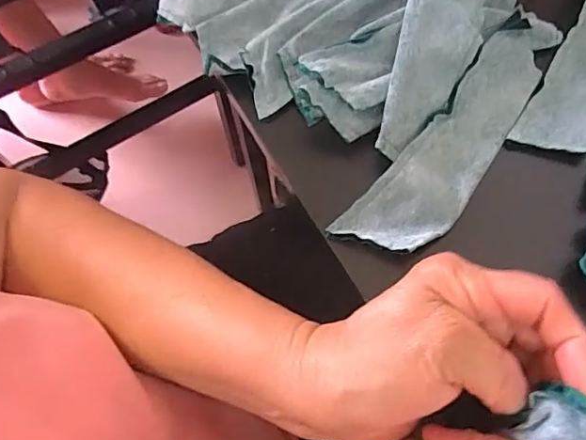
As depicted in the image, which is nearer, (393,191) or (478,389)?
(478,389)

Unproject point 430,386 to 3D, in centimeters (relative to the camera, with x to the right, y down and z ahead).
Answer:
(5.6, 6.8, 21.2)

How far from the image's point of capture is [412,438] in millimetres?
243

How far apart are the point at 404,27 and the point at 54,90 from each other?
950 mm

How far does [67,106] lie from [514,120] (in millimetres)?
1140

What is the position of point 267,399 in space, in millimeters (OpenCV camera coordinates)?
(-10, 81, 246)

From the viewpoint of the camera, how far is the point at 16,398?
21.1 centimetres

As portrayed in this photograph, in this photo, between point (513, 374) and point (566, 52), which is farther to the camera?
point (566, 52)

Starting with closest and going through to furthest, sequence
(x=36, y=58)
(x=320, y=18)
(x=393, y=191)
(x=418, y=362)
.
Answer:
(x=418, y=362), (x=393, y=191), (x=320, y=18), (x=36, y=58)

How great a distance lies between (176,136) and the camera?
3.837 ft

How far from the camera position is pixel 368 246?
0.313 m

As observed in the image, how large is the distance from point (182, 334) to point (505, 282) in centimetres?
15.4

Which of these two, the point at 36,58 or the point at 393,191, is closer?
the point at 393,191

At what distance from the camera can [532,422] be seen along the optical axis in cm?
21.5

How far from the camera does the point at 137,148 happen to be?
1179 millimetres

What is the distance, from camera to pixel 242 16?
1.184 feet

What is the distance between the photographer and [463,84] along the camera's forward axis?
0.330m

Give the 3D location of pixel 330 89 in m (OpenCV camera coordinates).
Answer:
(0.023, -0.078, 0.314)

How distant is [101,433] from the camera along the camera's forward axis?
0.229 meters

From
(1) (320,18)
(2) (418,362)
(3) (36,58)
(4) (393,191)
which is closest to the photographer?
(2) (418,362)

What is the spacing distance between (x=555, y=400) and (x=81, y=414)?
0.194 metres

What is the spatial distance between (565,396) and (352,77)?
0.687 feet

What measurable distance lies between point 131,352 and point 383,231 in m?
0.151
